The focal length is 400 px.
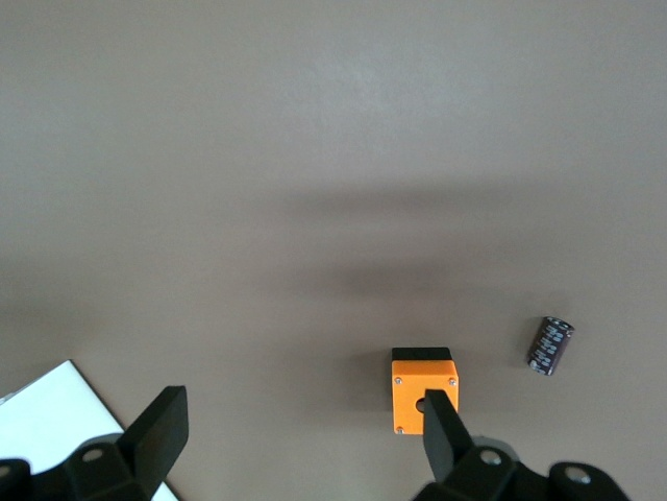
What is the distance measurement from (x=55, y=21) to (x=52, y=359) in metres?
0.443

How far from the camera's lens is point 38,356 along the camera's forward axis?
0.579 m

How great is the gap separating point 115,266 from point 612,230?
596 millimetres

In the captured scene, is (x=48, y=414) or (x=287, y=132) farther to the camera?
(x=48, y=414)

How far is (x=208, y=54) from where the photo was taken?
0.435 m

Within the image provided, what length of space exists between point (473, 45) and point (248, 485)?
25.56 inches

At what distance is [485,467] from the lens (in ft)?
0.331

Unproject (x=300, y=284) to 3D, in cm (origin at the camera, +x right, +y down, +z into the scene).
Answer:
(-4.4, 4.0, 49.7)

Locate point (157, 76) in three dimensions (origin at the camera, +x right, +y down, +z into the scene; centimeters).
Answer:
(-20.0, -19.6, 44.8)

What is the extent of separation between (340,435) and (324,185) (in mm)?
342

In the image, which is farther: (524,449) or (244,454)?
(244,454)

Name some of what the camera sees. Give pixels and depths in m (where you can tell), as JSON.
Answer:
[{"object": "small black ribbed block", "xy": [549, 346], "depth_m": 0.454}, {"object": "cube", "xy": [419, 392]}]

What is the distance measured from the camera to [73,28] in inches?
17.50

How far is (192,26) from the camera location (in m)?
0.429

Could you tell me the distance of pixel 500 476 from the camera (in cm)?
9.7

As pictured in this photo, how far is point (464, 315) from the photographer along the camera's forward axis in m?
0.482

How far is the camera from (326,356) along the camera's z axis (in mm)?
521

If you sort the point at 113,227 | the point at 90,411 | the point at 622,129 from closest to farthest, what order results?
the point at 622,129, the point at 113,227, the point at 90,411
